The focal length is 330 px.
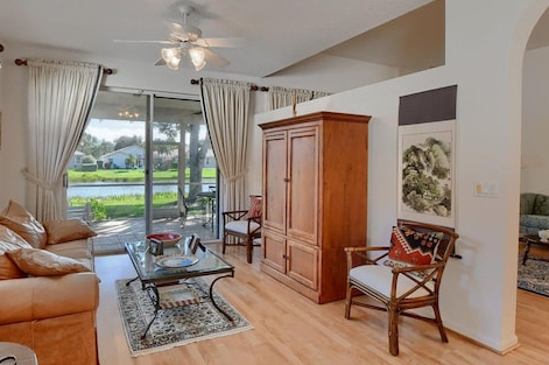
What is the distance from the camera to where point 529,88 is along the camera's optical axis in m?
6.19

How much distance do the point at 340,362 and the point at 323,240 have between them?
3.58ft

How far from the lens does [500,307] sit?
2612 mm

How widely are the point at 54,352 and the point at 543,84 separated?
7575 millimetres

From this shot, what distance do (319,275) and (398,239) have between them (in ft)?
2.59

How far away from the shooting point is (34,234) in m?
2.95

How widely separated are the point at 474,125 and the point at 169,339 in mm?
2828

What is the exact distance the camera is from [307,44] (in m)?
4.10

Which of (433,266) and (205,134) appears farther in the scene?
(205,134)

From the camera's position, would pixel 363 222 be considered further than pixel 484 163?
Yes

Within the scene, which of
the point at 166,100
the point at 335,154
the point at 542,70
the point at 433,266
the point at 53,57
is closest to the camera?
the point at 433,266

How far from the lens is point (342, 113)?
3.26 m

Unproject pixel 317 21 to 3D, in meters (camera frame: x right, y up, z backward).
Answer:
(0.43, 1.67, -3.42)

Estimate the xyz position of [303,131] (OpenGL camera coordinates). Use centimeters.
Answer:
(28, 53, -341)

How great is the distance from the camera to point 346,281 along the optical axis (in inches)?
132

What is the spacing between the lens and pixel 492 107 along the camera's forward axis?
2.58m

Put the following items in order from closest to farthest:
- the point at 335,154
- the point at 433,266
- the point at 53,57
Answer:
1. the point at 433,266
2. the point at 335,154
3. the point at 53,57

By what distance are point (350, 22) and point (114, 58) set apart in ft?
10.6

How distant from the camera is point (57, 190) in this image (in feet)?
13.8

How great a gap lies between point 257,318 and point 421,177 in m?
1.87

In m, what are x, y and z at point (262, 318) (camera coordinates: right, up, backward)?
(-0.12, -1.17, -2.93)

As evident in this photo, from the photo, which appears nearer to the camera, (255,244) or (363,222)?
(363,222)

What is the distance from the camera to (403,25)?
4.41m
